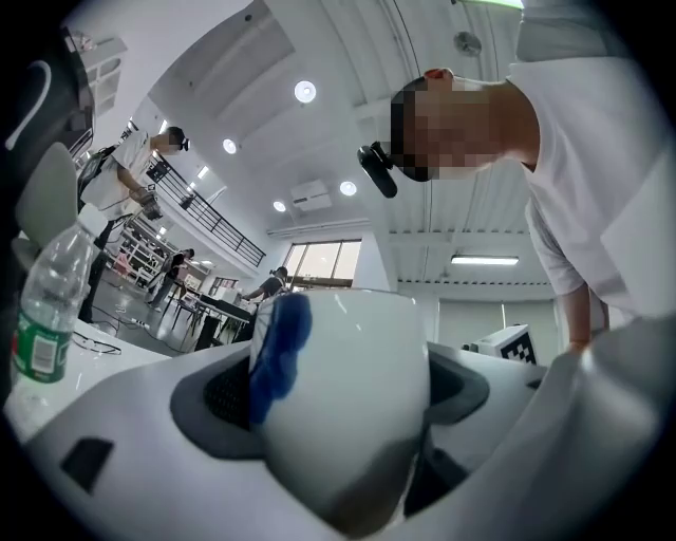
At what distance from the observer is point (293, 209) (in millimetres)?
6260

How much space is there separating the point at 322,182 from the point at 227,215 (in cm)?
402.2

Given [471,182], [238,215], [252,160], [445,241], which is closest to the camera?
[471,182]

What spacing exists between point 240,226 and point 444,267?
7247mm

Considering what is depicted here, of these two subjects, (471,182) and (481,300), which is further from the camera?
(481,300)

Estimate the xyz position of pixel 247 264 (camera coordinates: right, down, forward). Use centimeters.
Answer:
(-373.5, -14.9, 615.8)

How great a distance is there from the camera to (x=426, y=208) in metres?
1.928

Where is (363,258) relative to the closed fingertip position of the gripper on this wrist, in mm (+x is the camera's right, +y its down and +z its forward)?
(833, -365, 4824)

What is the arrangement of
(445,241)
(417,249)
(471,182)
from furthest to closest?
(417,249)
(445,241)
(471,182)

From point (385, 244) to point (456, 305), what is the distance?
8.880 ft

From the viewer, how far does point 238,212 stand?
19.248 feet

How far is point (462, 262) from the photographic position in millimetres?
2102

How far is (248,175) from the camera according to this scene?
203.11 inches

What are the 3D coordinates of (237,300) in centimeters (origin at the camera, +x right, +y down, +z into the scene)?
(-158.1, 51.4, 225.8)

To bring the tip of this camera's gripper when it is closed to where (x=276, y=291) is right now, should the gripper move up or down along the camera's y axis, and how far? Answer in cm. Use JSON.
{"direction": "down", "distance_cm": 26.1}

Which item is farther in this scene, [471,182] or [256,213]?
[256,213]

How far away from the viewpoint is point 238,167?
4848 millimetres

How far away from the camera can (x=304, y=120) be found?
3.370 m

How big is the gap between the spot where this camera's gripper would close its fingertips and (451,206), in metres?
2.403

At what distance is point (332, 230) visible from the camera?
6148 mm

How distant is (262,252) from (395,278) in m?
5.967

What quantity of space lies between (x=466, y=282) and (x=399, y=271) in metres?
1.694

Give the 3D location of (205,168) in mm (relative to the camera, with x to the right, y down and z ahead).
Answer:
(-5110, -3884, 4527)

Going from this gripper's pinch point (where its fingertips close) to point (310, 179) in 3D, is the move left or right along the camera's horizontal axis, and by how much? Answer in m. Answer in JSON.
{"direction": "left", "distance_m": 0.933}

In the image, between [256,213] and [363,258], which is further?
[256,213]

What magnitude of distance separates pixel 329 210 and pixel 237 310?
18.351 ft

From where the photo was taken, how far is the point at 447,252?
2.561 m
